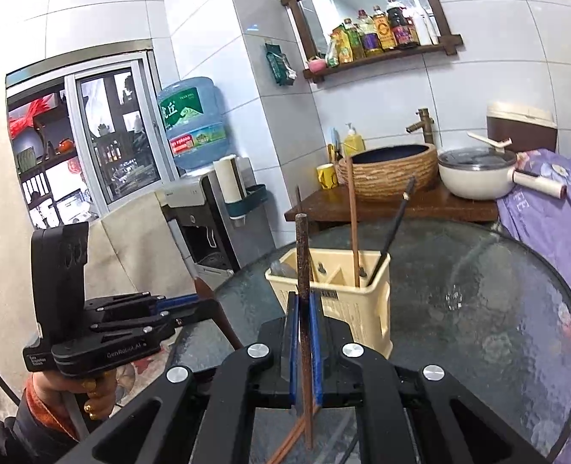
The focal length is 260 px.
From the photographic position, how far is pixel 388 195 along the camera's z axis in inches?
32.87

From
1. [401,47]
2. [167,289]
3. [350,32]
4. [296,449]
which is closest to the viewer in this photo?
[296,449]

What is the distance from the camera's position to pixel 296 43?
1.116 meters

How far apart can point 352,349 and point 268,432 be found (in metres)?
0.294

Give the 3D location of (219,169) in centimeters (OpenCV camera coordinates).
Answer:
(-25.0, -23.3, 94.7)

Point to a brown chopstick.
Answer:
[303, 297]

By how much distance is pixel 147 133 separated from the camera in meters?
1.102

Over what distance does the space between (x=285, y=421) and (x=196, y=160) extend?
1.009m

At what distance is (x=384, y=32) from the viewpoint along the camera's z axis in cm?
80.6

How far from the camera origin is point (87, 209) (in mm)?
919

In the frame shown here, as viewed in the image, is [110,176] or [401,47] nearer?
[401,47]

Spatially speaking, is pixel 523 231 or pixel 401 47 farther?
pixel 401 47

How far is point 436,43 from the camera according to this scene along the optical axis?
2.359ft

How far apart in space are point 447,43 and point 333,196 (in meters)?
0.855

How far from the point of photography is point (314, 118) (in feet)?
4.098

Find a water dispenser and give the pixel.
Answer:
(208,219)

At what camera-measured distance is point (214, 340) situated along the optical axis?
1.549 ft

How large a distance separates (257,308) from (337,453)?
1.172ft

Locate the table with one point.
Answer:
[328, 459]

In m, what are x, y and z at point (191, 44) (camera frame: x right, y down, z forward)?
(-0.493, -0.939, 1.014)
